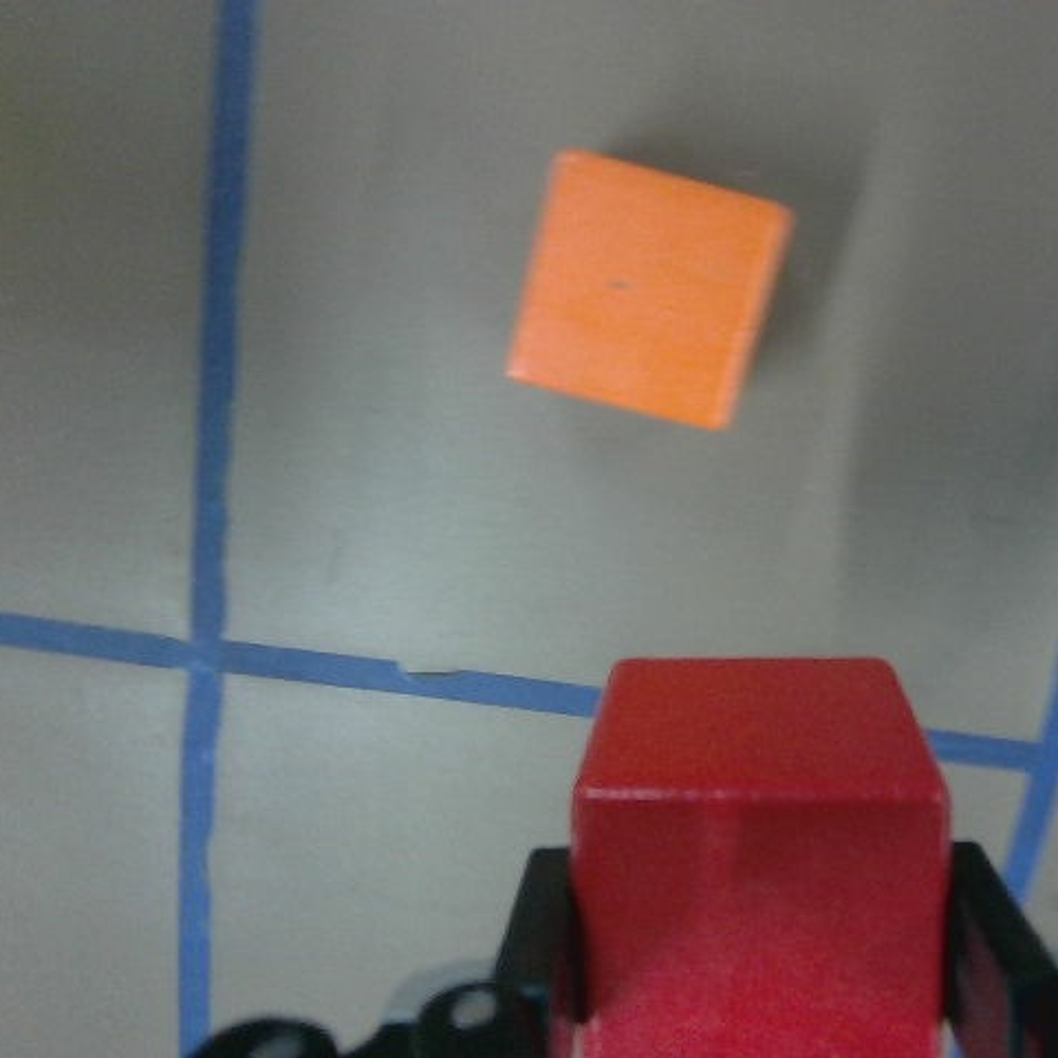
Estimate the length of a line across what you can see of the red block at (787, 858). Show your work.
Real size ≈ 4.8 cm
Opposite edges: (571, 858), (948, 858)
Size in pixels = 948 − 571 = 377 px
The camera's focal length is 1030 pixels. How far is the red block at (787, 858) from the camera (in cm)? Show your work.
Depth = focal length × real size / size in pixels = 1030 × 4.8 / 377 = 13.1 cm
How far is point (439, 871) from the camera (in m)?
0.31
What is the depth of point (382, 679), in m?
0.29
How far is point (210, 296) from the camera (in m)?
0.26
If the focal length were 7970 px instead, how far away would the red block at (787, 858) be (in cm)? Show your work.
Depth = focal length × real size / size in pixels = 7970 × 4.8 / 377 = 101.5 cm
